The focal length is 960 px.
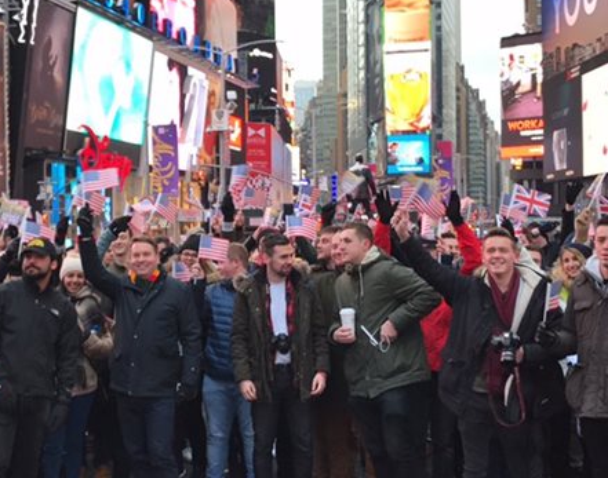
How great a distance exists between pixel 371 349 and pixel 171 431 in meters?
1.48

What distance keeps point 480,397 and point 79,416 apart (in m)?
3.00

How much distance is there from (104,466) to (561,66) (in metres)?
38.6

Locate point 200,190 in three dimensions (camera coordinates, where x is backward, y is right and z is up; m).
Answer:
(-64.69, -6.99, 3.26)

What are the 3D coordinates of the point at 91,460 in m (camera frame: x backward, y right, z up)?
(-8.55, -1.89, -1.97)

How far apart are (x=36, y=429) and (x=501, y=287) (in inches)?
125

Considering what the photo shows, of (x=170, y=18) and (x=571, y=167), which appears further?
(x=170, y=18)

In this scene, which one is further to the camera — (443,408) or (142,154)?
(142,154)

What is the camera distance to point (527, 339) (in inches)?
233

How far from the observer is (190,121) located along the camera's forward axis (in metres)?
63.4

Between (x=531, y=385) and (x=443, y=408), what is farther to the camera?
(x=443, y=408)

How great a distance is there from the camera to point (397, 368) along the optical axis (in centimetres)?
638

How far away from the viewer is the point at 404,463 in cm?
633

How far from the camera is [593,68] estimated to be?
1424 inches

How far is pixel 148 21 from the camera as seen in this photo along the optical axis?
55140 mm

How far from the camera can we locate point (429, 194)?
9859 millimetres

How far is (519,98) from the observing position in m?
77.5

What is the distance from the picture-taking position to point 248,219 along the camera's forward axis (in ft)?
56.1

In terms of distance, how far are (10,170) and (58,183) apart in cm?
332

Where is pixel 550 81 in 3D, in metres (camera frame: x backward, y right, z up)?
(-43.06, 11.08, 7.06)

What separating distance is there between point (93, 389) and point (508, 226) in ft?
13.6

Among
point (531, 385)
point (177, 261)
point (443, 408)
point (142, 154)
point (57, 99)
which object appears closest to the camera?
point (531, 385)

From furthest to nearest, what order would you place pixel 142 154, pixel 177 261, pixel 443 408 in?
pixel 142 154
pixel 177 261
pixel 443 408
